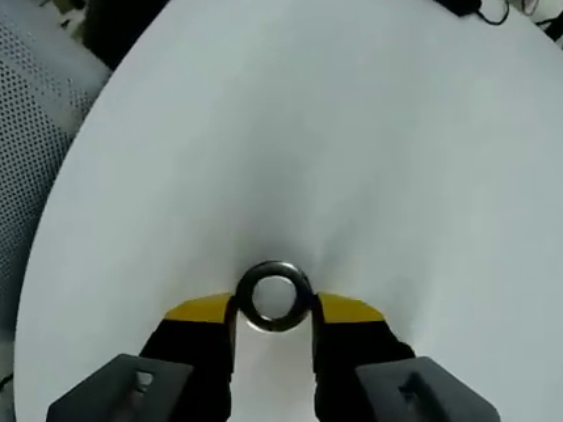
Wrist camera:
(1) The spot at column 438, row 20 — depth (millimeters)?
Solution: 156 mm
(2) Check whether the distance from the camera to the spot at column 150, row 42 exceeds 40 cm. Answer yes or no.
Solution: No
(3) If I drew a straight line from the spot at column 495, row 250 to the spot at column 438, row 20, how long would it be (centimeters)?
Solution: 17.8 cm
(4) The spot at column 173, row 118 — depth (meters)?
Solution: 0.145 m
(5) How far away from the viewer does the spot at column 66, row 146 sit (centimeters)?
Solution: 15.2 cm
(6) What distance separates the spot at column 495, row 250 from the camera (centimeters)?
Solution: 13.7 cm
